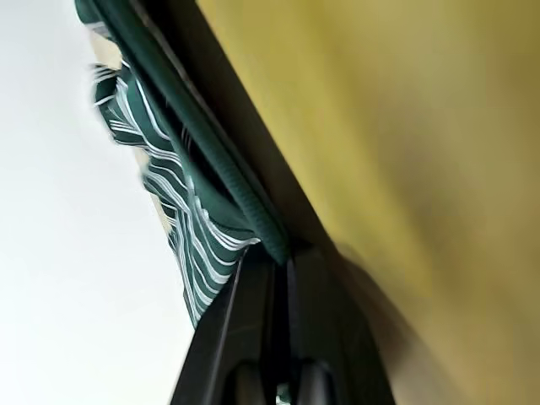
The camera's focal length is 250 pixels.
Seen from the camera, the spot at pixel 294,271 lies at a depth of 2.7 in.
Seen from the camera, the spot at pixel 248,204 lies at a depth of 2.9 in.
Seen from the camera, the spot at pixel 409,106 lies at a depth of 2.3 in.
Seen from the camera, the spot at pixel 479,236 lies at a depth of 2.2 in.
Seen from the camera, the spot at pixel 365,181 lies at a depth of 2.9 in.
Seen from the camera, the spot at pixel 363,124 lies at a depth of 2.7 in.
